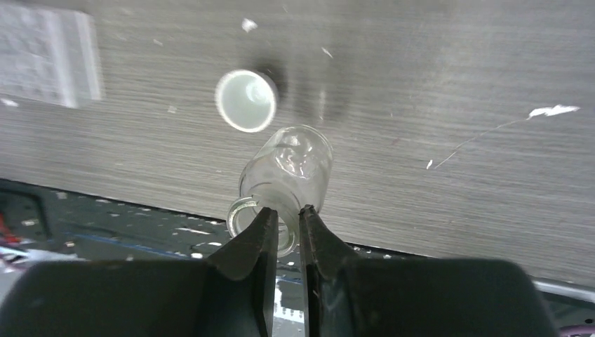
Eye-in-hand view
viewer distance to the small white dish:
225 millimeters.
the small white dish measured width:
46 millimeters.
